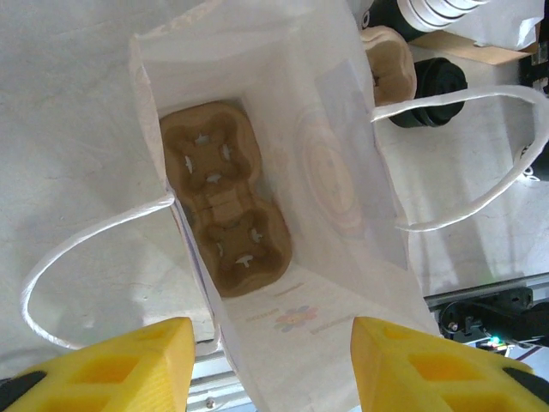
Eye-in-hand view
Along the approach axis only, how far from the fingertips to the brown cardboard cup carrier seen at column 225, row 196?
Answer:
27.4 centimetres.
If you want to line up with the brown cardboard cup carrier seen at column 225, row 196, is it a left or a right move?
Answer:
Left.
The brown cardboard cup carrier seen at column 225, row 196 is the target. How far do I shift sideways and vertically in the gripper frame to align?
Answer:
4.9 centimetres left, 8.1 centimetres down.
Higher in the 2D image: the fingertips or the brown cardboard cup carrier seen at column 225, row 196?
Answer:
The brown cardboard cup carrier seen at column 225, row 196.
